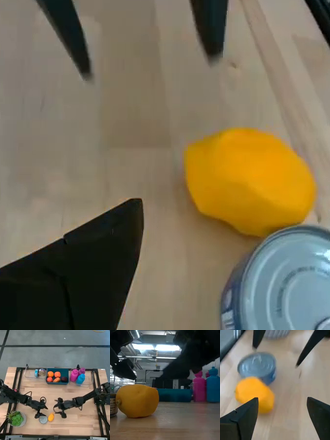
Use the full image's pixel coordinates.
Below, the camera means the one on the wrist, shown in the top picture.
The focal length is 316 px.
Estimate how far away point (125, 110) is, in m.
0.23
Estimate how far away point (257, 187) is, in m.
0.18
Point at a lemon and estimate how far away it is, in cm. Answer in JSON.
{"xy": [249, 178], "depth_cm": 17.8}
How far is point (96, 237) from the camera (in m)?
0.08
